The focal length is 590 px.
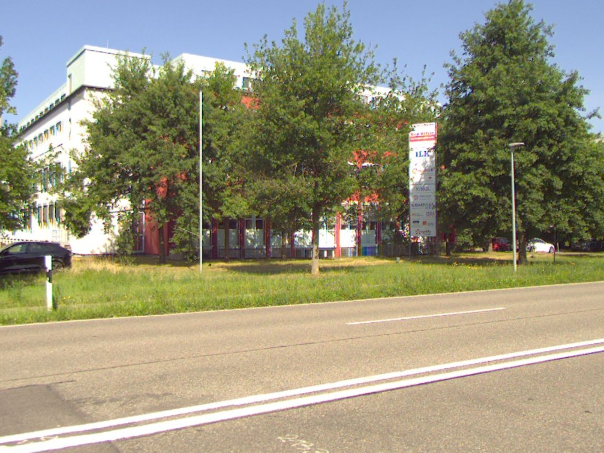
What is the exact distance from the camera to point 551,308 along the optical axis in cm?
1103

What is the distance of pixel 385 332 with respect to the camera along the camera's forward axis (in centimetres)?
828

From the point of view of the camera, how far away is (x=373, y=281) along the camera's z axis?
665 inches

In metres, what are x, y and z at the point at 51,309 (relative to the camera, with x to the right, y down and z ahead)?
(-4.49, 1.44, 10.22)

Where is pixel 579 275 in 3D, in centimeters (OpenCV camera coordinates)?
(891, 152, 2009)

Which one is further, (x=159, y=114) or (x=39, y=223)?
(x=39, y=223)

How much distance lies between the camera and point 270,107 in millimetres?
22674

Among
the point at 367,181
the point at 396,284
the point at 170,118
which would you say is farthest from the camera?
the point at 170,118

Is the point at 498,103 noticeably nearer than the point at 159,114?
Yes

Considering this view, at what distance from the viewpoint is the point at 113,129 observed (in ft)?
114

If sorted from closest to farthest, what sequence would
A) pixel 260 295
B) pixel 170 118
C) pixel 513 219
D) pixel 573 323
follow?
pixel 573 323
pixel 260 295
pixel 513 219
pixel 170 118

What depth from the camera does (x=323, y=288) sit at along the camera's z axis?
13881mm

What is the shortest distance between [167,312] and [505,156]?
79.6 feet

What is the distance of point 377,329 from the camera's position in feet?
27.7

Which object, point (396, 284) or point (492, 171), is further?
point (492, 171)

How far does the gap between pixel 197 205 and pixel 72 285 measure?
1888cm

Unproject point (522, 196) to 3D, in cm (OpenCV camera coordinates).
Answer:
(1106, -148, 3116)

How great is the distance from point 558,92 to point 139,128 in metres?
22.2

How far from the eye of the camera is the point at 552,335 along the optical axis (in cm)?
800

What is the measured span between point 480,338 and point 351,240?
1847 inches

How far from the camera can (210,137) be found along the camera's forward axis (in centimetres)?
3418

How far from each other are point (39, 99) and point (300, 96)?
51772 millimetres

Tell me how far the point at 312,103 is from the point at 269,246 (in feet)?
90.2
